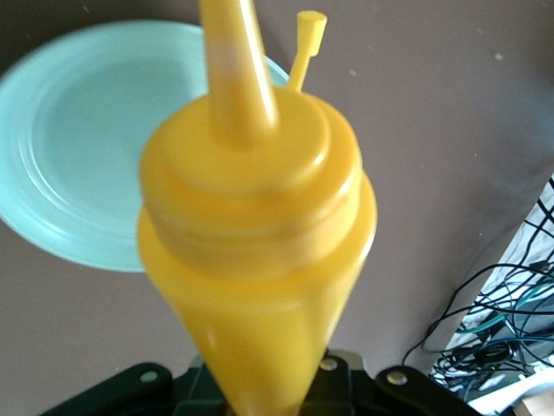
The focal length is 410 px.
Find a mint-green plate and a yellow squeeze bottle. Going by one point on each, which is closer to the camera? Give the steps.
Mint-green plate: at (66, 121), depth ≈ 23.7 cm
Yellow squeeze bottle: at (259, 216), depth ≈ 7.0 cm
Compare the depths: 7.0 < 23.7
Closer: yellow squeeze bottle
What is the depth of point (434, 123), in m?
0.35
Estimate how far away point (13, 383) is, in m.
0.41
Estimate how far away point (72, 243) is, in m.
0.28
